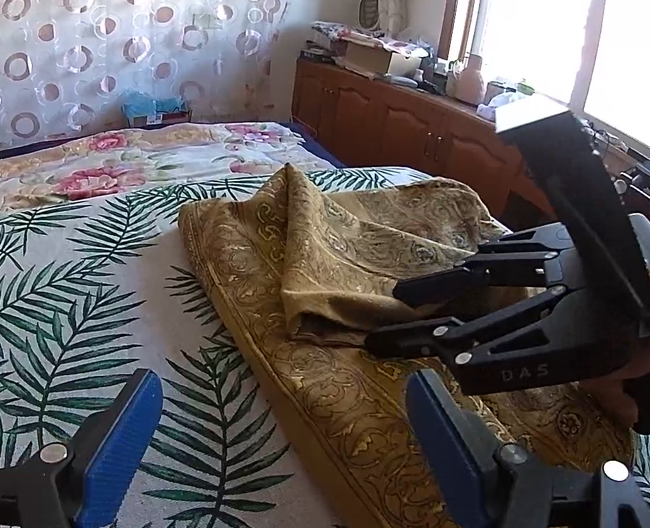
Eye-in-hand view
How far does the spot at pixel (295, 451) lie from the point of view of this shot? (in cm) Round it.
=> I'd estimate 17 centimetres.
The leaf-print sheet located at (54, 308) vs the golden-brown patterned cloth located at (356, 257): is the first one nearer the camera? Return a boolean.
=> True
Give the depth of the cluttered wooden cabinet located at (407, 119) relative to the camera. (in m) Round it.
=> I'd estimate 1.58 metres.
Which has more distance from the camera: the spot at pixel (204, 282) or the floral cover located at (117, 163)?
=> The floral cover located at (117, 163) is further away.
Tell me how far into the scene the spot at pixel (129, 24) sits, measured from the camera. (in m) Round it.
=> The spot at pixel (129, 24) sits about 1.45 metres away.
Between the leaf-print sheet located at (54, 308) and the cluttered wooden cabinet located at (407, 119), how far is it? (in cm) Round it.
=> Around 161 centimetres, point to point.
